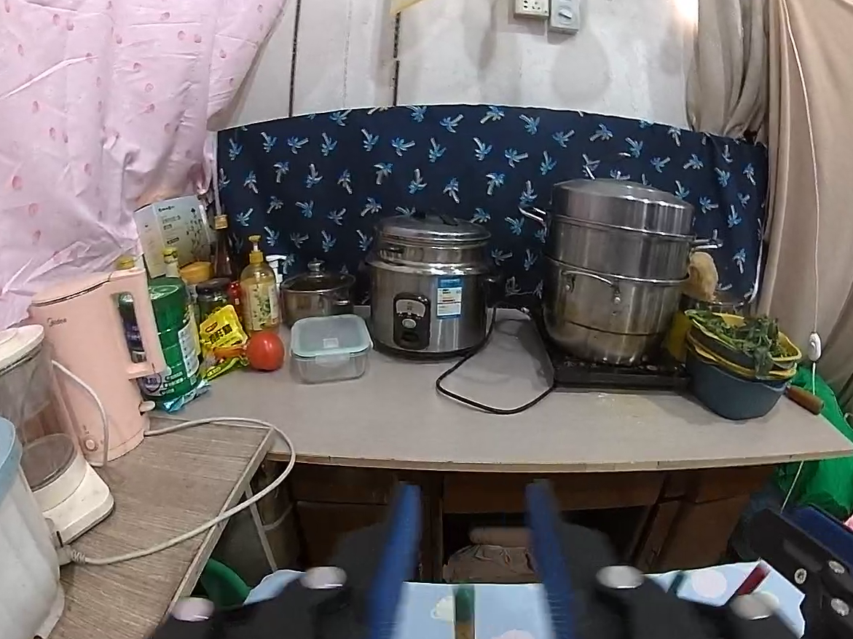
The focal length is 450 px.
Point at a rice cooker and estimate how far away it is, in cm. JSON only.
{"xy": [430, 297], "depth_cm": 81.4}
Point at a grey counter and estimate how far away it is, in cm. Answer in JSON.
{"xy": [543, 428], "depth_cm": 69.3}
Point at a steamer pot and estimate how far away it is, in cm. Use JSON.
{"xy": [620, 268], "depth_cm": 72.0}
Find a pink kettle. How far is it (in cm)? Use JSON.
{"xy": [99, 362], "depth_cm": 44.1}
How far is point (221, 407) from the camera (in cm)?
68.0
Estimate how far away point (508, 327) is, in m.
1.082
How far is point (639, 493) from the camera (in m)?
0.803
